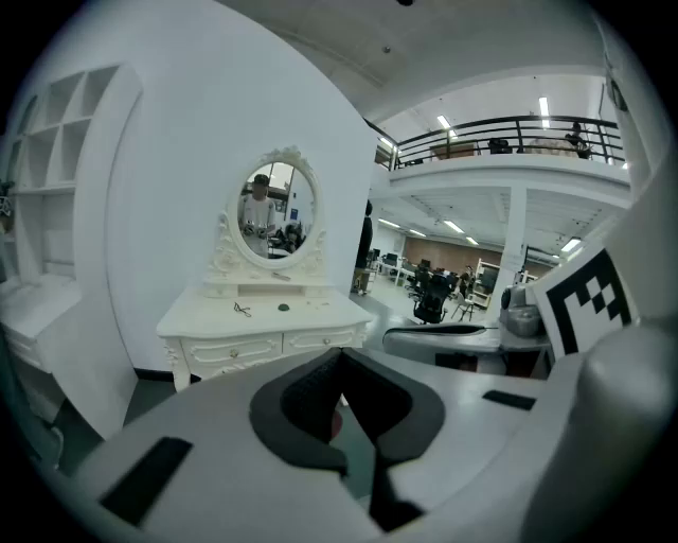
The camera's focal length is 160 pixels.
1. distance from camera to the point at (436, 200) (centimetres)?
Maybe 347.3 cm.
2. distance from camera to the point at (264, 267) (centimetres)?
Maybe 87.7 cm.
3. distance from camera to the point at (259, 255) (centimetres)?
Maybe 87.8 cm.
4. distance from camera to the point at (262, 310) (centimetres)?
Maybe 68.3 cm.
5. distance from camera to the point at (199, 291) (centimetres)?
Maybe 68.7 cm.
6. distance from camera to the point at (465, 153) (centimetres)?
Maybe 202.4 cm.
